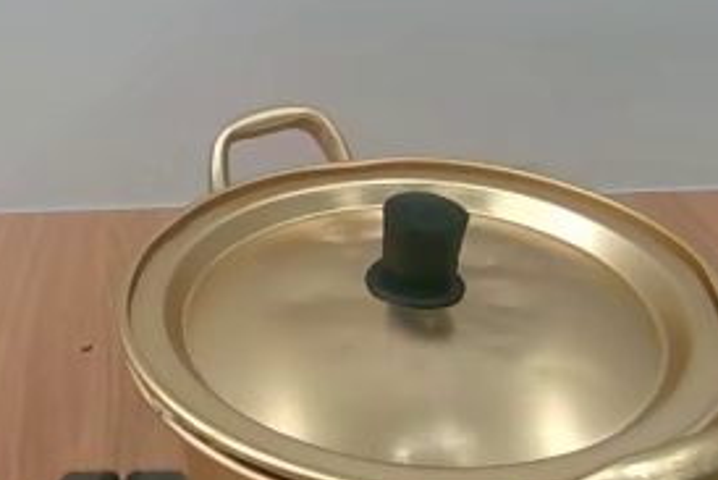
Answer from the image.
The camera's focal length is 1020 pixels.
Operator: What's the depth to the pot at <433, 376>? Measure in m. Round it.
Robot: 0.26 m
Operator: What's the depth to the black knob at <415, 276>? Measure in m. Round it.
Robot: 0.28 m
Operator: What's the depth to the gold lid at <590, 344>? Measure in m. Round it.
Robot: 0.27 m
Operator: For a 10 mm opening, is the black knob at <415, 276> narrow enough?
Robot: no
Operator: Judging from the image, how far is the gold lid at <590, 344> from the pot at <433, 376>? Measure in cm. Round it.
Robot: 5 cm
